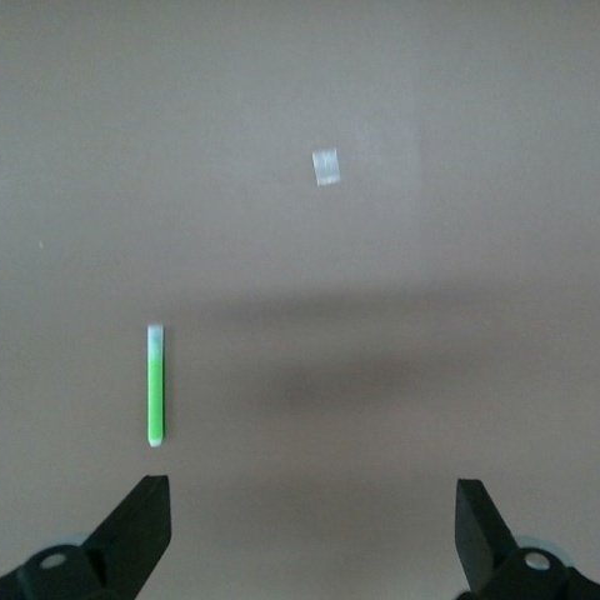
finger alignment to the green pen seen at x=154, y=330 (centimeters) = 19 left, 1 up
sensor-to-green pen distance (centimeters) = 51
